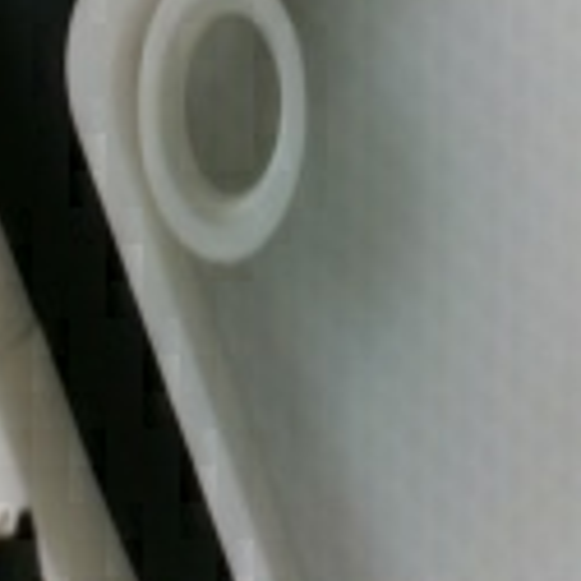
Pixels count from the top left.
Give me the range from the camera to the empty round socket @ (223,108). (in mm) Answer: About 169 mm from the camera.
does the slab @ (514,246) exceed 400 mm in distance from the camera
(yes/no) Answer: No.
Estimate the distance between the camera and the surface at (375,94). (in mm) Answer: It's 168 mm away.
Estimate the camera's range to the surface at (265,228). (in mm) Answer: Looks like 148 mm.
how far away is the surface at (403,509) from the camera in this shot
(in mm) Answer: About 176 mm.
How far back from the lens is the surface at (274,306) in mm? Answer: It's roughly 173 mm from the lens.
How far does the camera sit from the surface at (366,569) in mm? Answer: It's 178 mm away.
